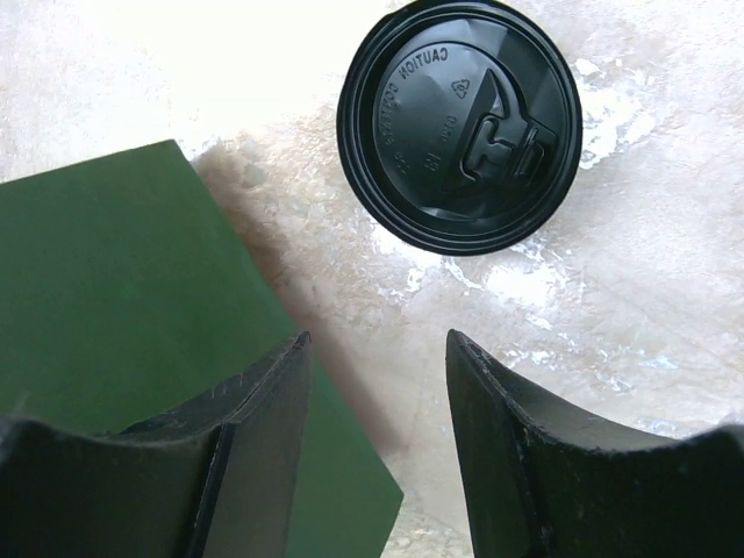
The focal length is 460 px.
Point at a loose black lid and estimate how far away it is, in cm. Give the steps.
Position in the image: (459, 122)
Edges: (336, 127), (581, 127)
Span in the image = 581 − 336 = 245 px
Real span ≈ 9.3 cm
Depth = focal length × real span ÷ span in the image = 460 × 9.3 ÷ 245 = 17.5 cm
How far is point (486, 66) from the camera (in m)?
0.16
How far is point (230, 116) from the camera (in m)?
0.22
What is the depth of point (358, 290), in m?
0.23
